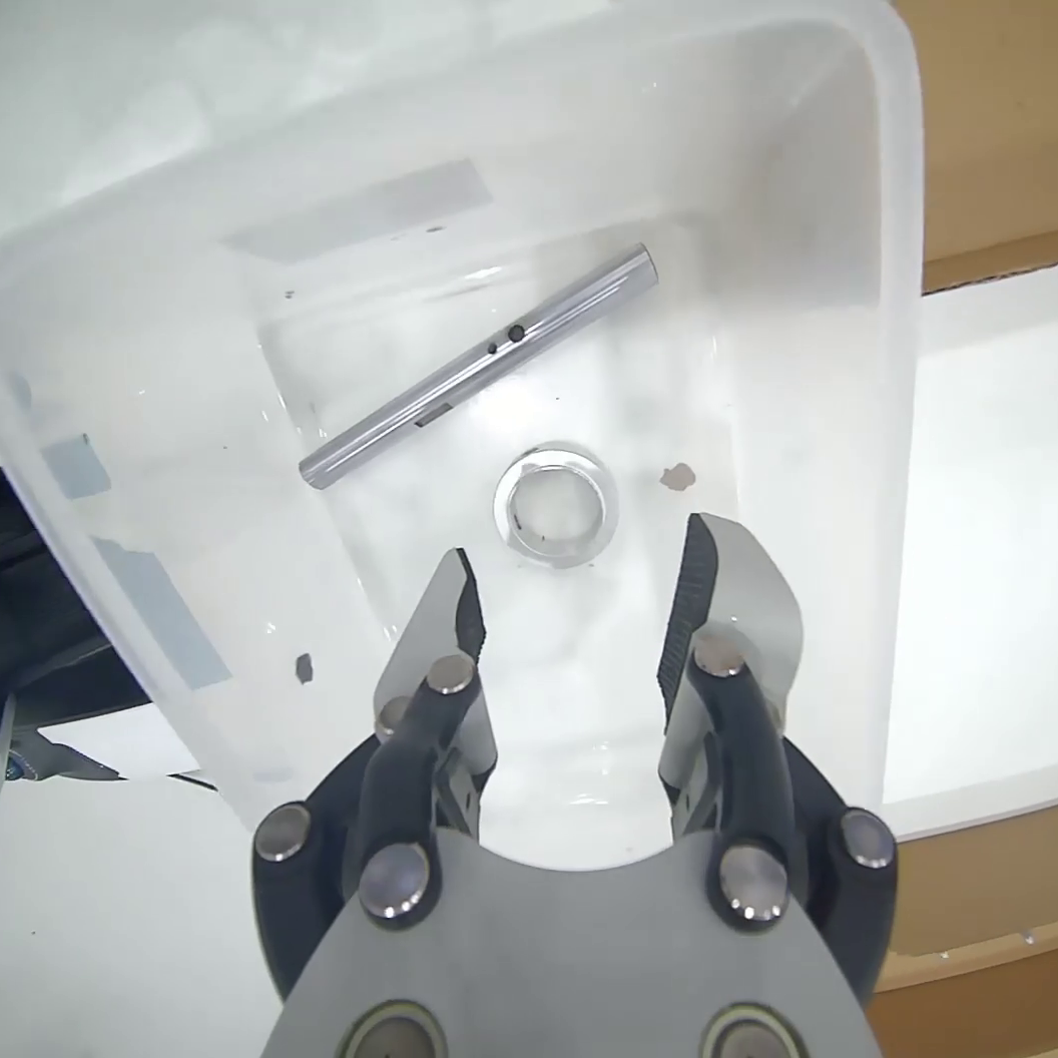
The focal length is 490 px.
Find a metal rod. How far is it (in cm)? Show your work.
Location: (484, 366)
Edge pixels: (302, 476), (651, 260)
Size in pixels = √((651 − 302)² + (476 − 260)²) = 410 px
True size ≈ 16.1 cm
Depth = focal length × true size / size in pixels = 490 × 16.1 / 410 = 19.2 cm
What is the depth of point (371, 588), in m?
0.221
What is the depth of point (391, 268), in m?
0.175
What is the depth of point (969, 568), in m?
0.220
